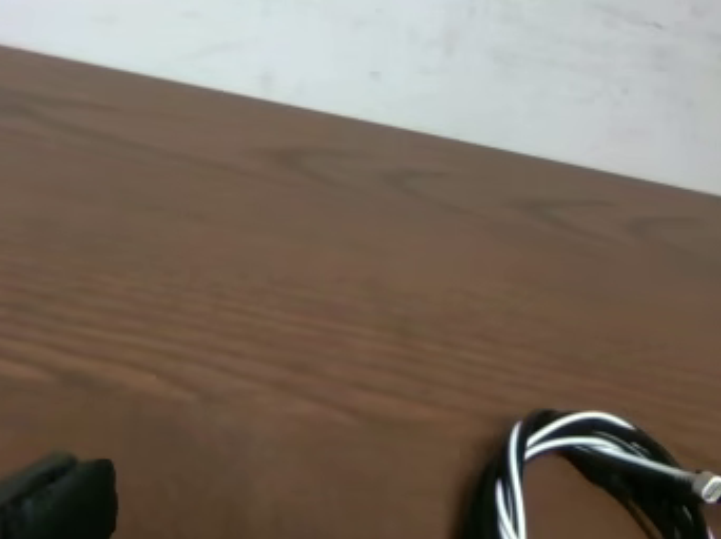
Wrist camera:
Operator: A box must be placed so both the coil @ (504, 523) and the small silver plug @ (711, 487) are to its left in the image. Which one should it sit just beside, the small silver plug @ (711, 487) or the coil @ (504, 523)?
Robot: the small silver plug
Operator: Which way could the small silver plug @ (711, 487) slide in the image and risk hitting the coil @ (504, 523), left or right?
Robot: left
